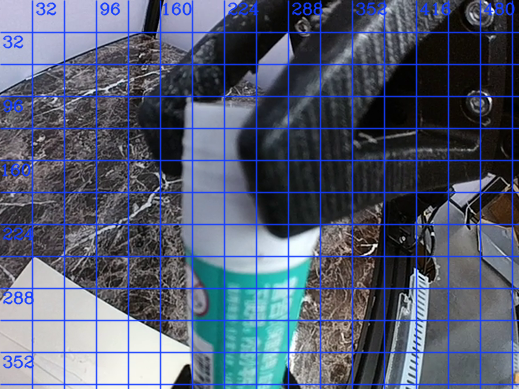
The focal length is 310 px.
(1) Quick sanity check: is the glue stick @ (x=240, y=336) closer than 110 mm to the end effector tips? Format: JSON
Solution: {"result": true}
